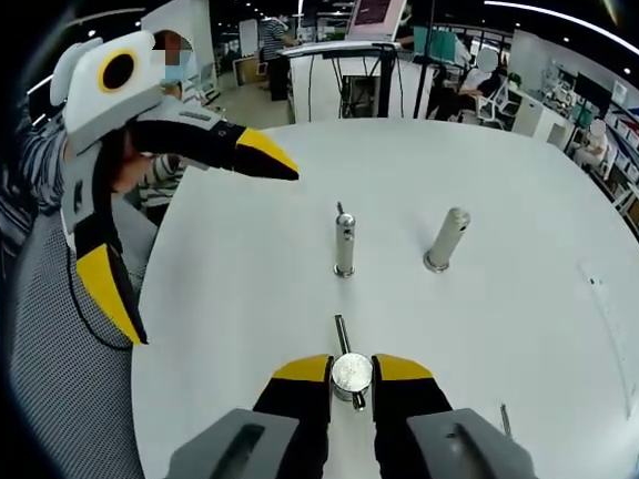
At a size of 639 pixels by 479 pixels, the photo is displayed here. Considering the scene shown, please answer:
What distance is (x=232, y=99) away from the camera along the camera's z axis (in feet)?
11.14

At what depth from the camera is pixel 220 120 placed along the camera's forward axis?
141mm

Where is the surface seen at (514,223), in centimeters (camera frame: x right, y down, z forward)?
(26.0, -2.6, 23.6)

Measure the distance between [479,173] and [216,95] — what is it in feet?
15.39

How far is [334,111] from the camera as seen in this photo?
5.537ft

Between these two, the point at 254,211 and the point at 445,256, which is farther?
the point at 254,211

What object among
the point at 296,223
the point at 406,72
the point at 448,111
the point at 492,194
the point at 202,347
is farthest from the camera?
the point at 448,111

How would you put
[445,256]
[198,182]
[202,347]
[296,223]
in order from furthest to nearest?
1. [198,182]
2. [296,223]
3. [445,256]
4. [202,347]

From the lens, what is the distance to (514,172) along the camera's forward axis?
324 millimetres

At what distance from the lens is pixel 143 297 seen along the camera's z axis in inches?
7.74

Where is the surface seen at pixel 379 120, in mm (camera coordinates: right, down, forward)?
(123, -255, 442)

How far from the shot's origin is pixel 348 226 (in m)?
0.16

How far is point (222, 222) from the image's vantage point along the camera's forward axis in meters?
0.26

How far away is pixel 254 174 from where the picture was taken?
0.495 ft

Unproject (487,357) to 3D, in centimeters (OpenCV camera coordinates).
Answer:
(13.8, 9.7, 14.0)

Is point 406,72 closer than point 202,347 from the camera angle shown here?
No

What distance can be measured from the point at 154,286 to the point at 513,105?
3763 mm

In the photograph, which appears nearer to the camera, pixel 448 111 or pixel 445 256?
pixel 445 256

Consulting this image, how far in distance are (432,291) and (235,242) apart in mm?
199

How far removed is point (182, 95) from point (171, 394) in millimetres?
843

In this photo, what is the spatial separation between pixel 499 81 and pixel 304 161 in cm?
245.1

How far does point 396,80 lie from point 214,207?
1.89m

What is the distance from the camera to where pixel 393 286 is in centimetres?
19.4
